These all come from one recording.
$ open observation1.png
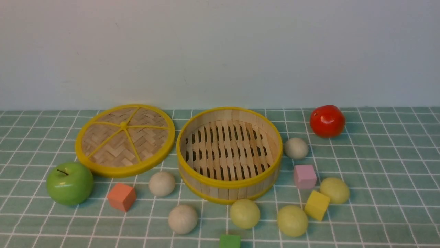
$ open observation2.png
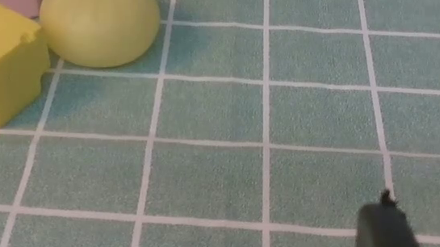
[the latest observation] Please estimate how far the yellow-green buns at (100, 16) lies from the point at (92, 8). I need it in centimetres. My estimate is 0.5 centimeters.
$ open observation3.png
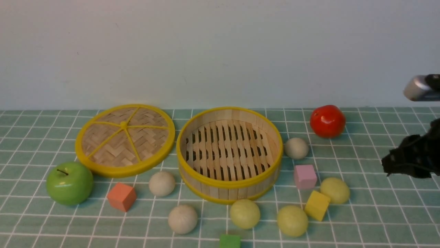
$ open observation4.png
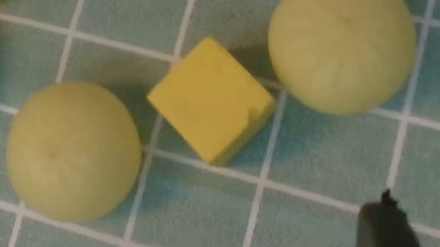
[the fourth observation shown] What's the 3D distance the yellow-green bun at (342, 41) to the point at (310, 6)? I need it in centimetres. Roughly 1.8 centimeters.
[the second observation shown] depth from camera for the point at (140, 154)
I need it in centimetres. I'd say 30.1 centimeters.
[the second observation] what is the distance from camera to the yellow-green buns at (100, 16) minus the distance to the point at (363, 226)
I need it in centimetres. 20.7 centimeters behind.
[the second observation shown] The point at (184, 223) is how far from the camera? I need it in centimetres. Looks like 27.8 centimeters.
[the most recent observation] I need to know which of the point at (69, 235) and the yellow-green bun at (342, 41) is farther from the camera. That would be the point at (69, 235).
